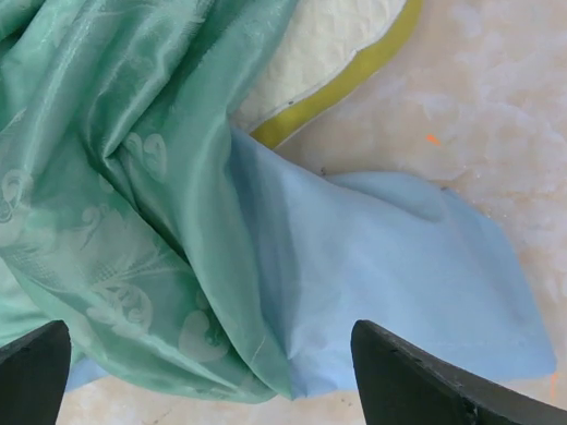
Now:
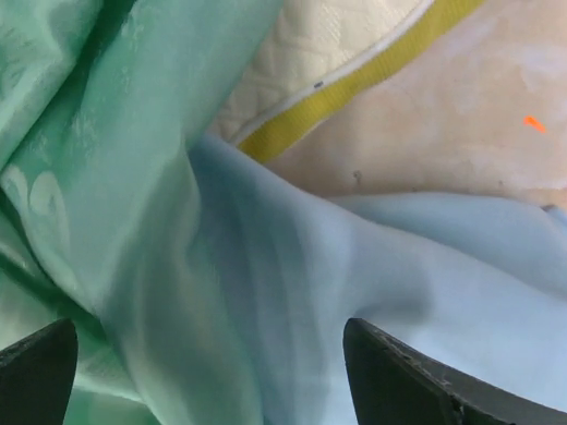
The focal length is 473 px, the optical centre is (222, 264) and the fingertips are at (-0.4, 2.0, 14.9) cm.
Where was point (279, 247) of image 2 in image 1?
[271, 193]
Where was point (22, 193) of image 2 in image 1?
[138, 145]
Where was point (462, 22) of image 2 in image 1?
[375, 74]
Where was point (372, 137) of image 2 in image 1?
[333, 146]
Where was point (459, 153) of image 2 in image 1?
[388, 157]
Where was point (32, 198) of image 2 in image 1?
[144, 147]
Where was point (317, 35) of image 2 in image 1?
[290, 76]
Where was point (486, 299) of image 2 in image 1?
[392, 231]
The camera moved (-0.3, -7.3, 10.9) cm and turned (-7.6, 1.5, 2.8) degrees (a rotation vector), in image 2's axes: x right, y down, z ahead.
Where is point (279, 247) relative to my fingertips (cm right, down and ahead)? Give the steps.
In image 1: (271, 193)
Lens distortion: small
With the camera's turn undone = (271, 193) rotated by (7.6, -1.5, -2.8) degrees = (255, 125)
Disparity in y = 125 - 247 = -122 px
Pixels from centre = 125 - 264 = -139 px
Depth = (focal length · move down - pixels from centre · move ahead) / disparity = (473 · (-7.3) - (-139) · 10.9) / (-122) = (-3452.9 - (-1515.1)) / (-122) = -1937.8 / (-122) = 15.9 cm
Right of the camera = (x - centre x) · depth / focal length = (279 - 222) · 15.9 / 473 = 1.9 cm
Down from the camera = (y - centre y) · depth / focal length = (247 - 264) · 15.9 / 473 = -0.6 cm
From the fingertips = (right, down, depth) - fingertips = (1.9, -0.6, 15.9) - (-0.4, 2.0, 14.9) = (2.3, -2.6, 1.0) cm
Between the fingers? no
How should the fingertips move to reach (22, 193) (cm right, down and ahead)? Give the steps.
In image 1: (138, 145)
Lens distortion: small
With the camera's turn undone = (138, 145) rotated by (7.6, -1.5, -2.8) degrees = (114, 80)
Disparity in y = 80 - 193 = -113 px
Pixels from centre = 80 - 264 = -184 px
Depth = (focal length · move down - pixels from centre · move ahead) / disparity = (473 · (-7.3) - (-184) · 10.9) / (-113) = (-3452.9 - (-2005.6)) / (-113) = -1447.3 / (-113) = 12.8 cm
Right of the camera = (x - centre x) · depth / focal length = (22 - 222) · 12.8 / 473 = -5.4 cm
Down from the camera = (y - centre y) · depth / focal length = (193 - 264) · 12.8 / 473 = -1.9 cm
From the fingertips = (right, down, depth) - fingertips = (-5.4, -1.9, 12.8) - (-0.4, 2.0, 14.9) = (-5.0, -3.9, -2.1) cm
Between the fingers? no
